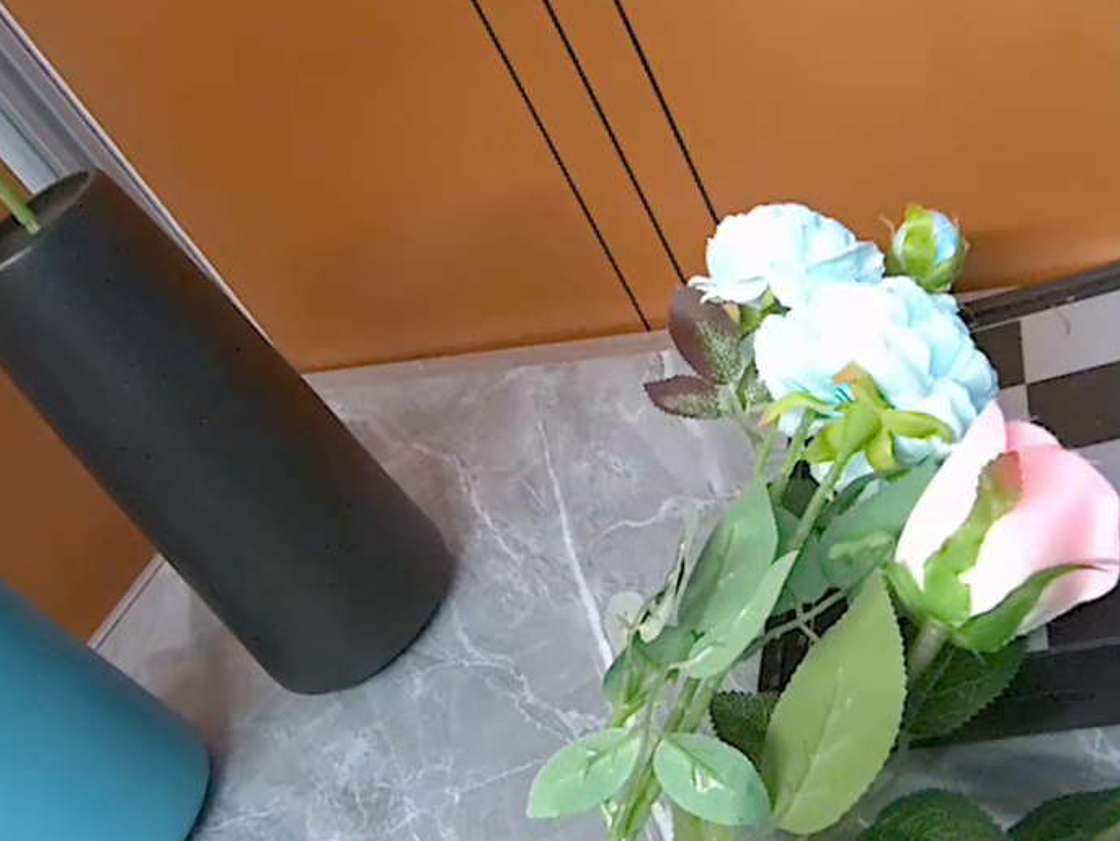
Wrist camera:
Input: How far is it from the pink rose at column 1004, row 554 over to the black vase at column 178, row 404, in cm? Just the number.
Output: 30.1
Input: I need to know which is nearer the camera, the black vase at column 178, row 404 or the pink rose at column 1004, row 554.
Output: pink rose
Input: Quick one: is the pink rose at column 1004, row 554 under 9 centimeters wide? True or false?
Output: True
